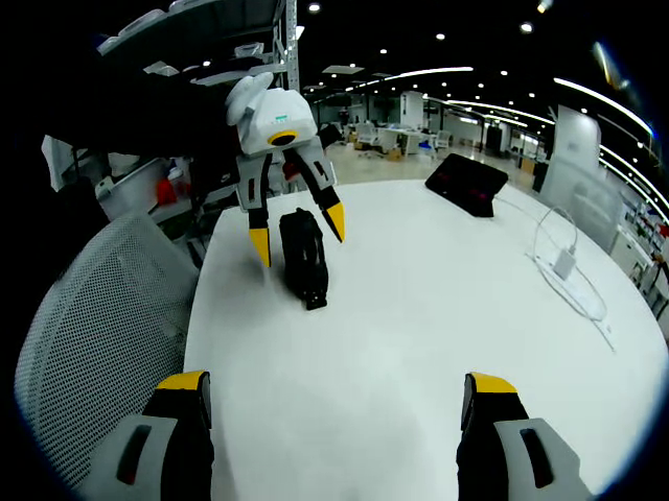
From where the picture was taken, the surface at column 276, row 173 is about 3 feet away.
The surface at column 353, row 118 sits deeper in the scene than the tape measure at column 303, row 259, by 16 feet.
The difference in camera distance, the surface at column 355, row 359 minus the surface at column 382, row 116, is -16 feet.
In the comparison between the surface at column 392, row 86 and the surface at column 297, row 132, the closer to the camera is the surface at column 297, row 132.
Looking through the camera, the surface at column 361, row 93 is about 15 feet away.
